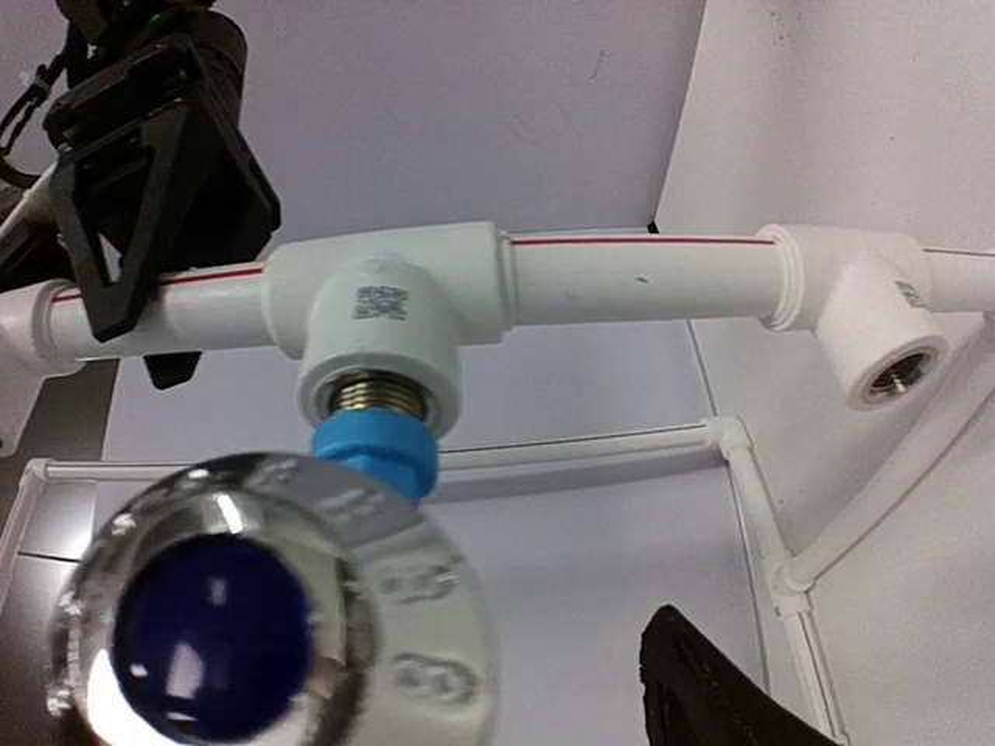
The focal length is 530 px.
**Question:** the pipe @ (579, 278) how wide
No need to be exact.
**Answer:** The real-world width of the pipe @ (579, 278) is close to 22 mm.

